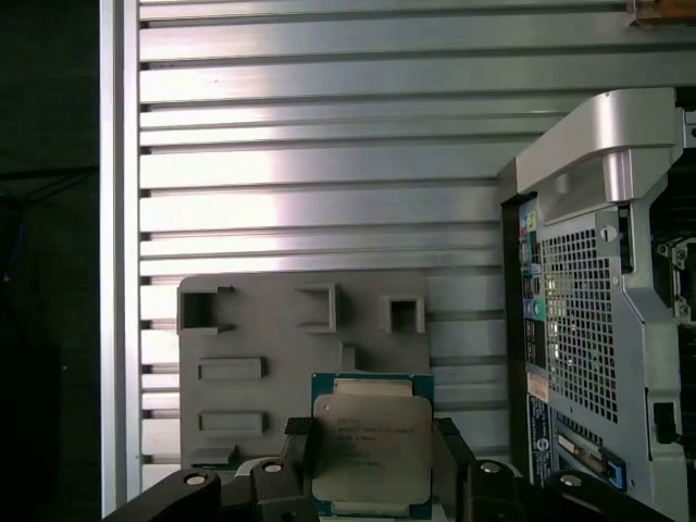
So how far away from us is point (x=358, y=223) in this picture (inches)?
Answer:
15.3 in.
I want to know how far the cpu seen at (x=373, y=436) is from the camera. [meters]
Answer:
0.152 m.
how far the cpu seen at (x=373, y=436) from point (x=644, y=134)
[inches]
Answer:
7.8 in.
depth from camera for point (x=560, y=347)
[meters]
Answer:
0.302 m.
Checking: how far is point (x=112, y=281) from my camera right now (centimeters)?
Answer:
39.0 cm.
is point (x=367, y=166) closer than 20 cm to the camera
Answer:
No.
